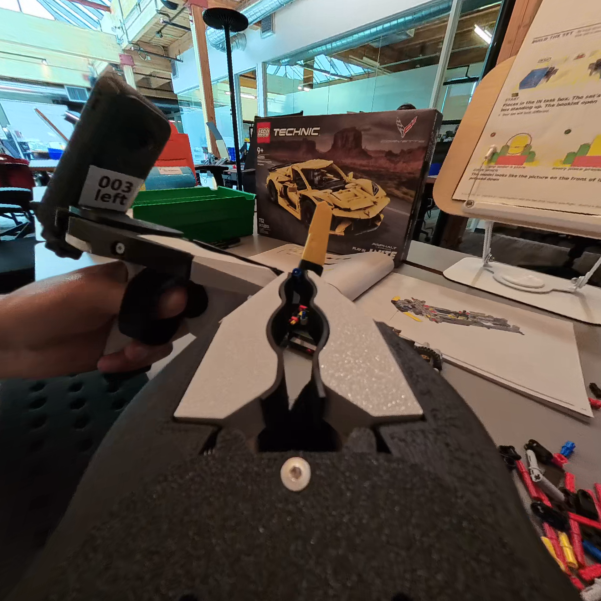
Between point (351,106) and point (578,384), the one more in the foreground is point (578,384).
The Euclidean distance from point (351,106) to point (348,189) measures 4786 millimeters.
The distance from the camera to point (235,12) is 2184 millimeters.
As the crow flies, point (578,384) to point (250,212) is 652 millimeters.
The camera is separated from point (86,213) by 148 millimeters.
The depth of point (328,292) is 114 millimeters.
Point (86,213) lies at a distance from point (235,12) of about 3208 millimeters.
